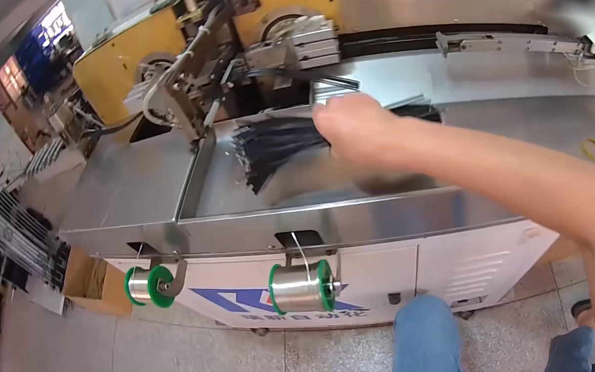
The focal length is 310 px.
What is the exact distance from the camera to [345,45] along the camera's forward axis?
50.0 centimetres

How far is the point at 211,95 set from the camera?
1.519 feet

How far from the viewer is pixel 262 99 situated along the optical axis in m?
0.584

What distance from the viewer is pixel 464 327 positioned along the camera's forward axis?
0.904 metres

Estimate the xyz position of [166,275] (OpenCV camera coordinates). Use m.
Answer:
(-0.236, 0.150, 0.482)

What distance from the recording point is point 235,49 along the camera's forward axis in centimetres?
50.0

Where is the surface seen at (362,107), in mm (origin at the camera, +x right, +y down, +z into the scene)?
(62, -78, 287)

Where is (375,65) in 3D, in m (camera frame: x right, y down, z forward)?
(0.121, -0.200, 0.463)

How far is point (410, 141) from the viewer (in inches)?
9.80

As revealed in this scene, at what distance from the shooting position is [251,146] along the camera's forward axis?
0.362m

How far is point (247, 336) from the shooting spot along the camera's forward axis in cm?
113.9

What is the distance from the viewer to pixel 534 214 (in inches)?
7.24
